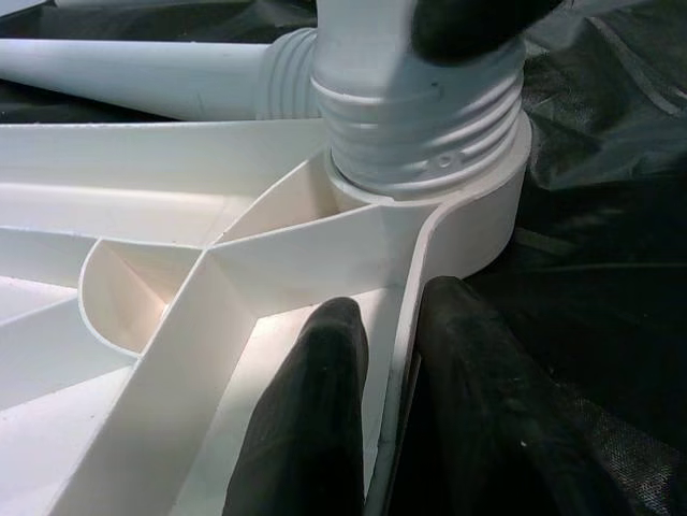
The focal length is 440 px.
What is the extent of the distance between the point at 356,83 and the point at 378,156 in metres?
0.016

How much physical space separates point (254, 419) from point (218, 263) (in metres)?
0.049

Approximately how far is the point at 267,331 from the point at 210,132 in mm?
65

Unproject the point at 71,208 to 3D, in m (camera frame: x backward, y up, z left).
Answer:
(-0.187, 0.021, 0.120)

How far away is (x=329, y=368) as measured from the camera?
0.224ft

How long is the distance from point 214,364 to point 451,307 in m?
0.062

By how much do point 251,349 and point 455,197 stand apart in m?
0.070

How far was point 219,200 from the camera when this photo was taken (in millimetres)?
163

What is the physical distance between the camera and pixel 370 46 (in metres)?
0.073

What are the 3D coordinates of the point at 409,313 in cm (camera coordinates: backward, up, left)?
(-8.4, -1.1, -1.2)

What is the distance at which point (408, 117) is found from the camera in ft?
0.255

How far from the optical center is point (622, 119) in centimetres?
15.3

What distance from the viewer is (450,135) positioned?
0.083 m

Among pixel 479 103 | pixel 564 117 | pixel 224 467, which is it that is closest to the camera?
pixel 479 103

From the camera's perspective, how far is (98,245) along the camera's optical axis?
111mm

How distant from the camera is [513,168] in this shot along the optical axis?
0.307 feet

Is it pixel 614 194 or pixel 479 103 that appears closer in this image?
pixel 479 103

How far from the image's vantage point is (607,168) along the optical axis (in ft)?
0.458

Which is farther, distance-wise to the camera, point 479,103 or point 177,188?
point 177,188

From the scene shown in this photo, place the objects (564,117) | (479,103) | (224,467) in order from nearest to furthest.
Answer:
(479,103), (224,467), (564,117)

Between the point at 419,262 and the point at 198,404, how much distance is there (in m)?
0.065

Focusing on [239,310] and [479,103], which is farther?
[239,310]

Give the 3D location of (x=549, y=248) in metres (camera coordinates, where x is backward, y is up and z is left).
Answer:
(-0.126, 0.002, -0.058)
